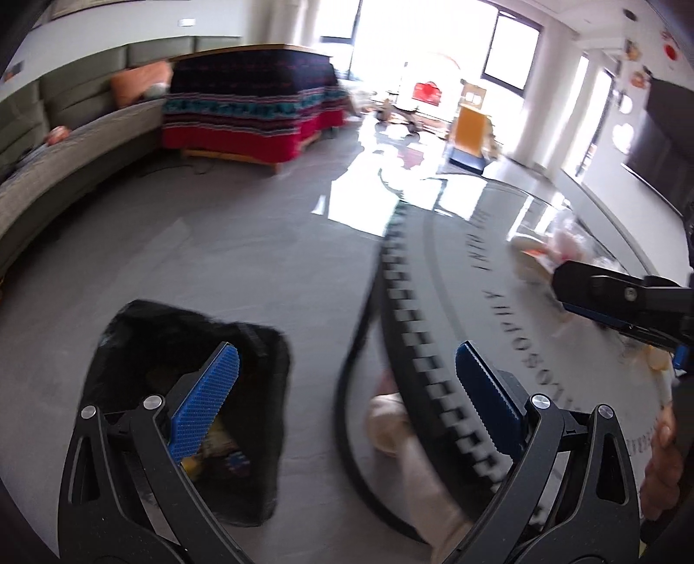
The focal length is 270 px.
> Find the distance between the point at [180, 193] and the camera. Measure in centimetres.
107.9cm
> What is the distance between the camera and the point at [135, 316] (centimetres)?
37.0cm
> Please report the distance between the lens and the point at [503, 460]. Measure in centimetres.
13.8cm
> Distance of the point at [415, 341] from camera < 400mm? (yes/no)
yes
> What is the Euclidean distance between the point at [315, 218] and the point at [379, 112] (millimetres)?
2283mm
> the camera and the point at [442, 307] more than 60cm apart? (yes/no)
no
